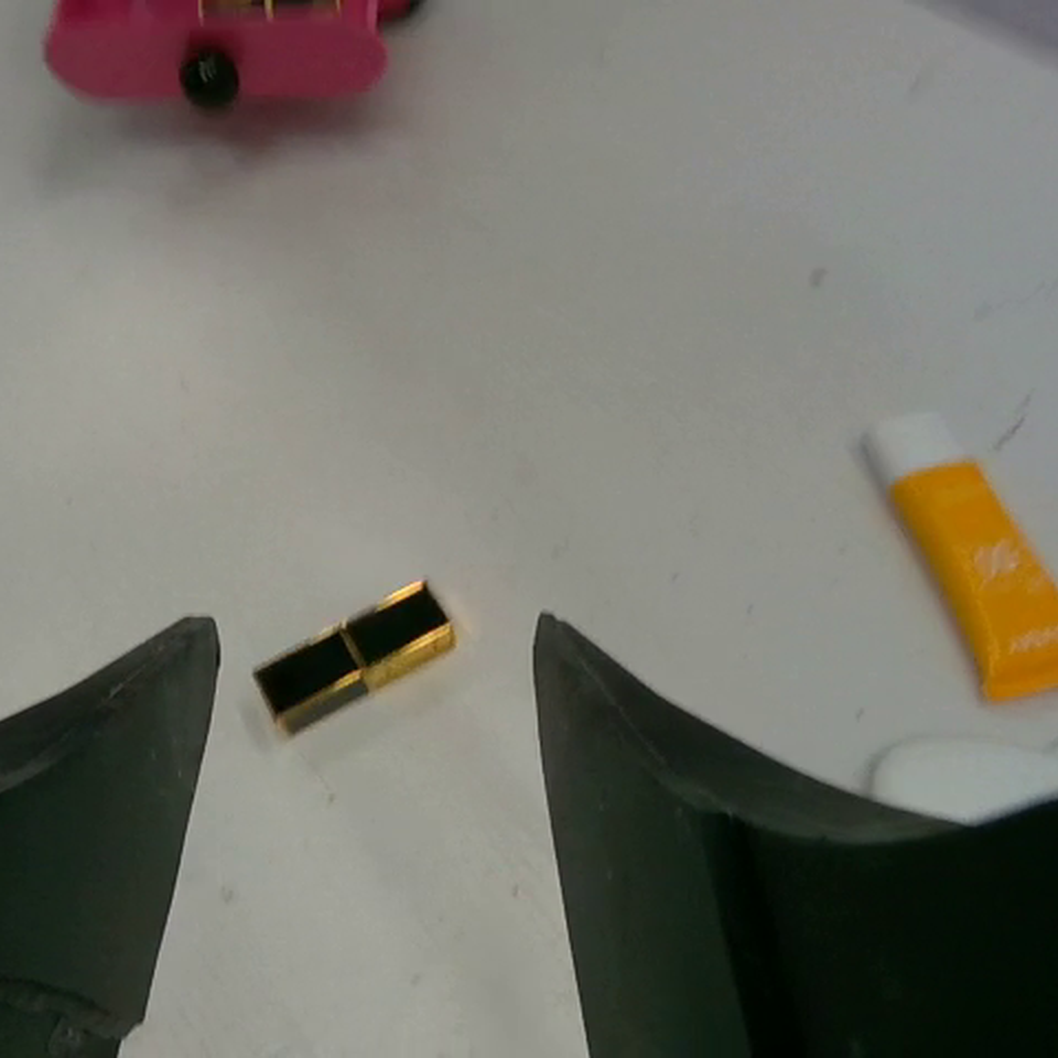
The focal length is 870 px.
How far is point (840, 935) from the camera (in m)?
0.05
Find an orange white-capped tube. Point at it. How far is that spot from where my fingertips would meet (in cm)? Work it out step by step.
Where the fingertips would meet: pixel (374, 638), depth ≈ 14.9 cm
Orange white-capped tube: pixel (1030, 640), depth ≈ 30.4 cm
Ahead = object depth − fingertip depth = 30.4 − 14.9 = 15.5 cm
Right of the fingertips ≈ 22.7 cm
Down from the fingertips ≈ 1.8 cm
Distance = √(ahead² + right² + down²) = √(15.5² + 22.7² + 1.8²) = 27.5 cm
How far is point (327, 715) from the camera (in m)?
0.33
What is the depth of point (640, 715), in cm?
10.0
